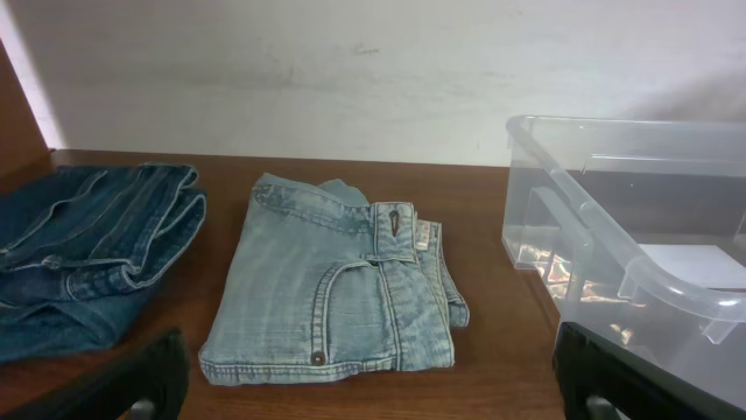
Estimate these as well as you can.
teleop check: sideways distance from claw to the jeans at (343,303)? 2.2 centimetres to the left to line up with the jeans at (343,303).
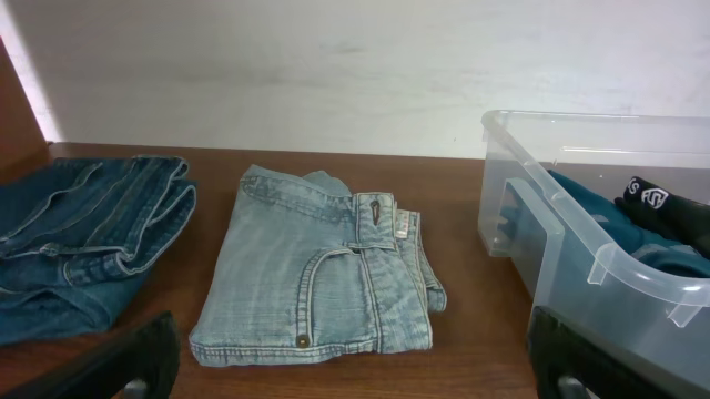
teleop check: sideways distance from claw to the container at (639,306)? 16.2 centimetres to the right to line up with the container.
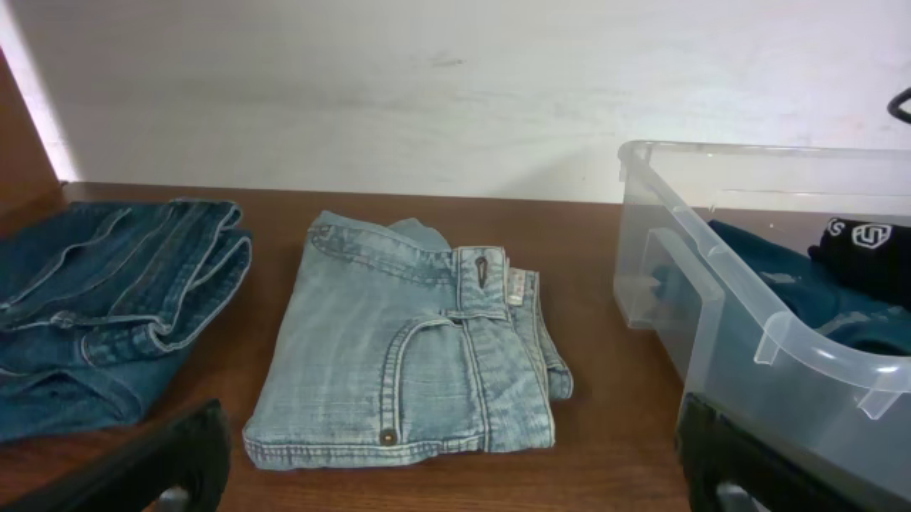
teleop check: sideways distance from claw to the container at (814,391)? 16.1 centimetres to the right to line up with the container.
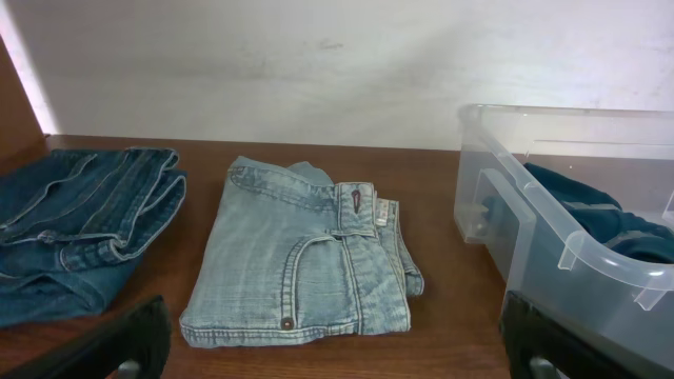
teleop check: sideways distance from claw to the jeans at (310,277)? 2.2 centimetres to the left to line up with the jeans at (310,277).
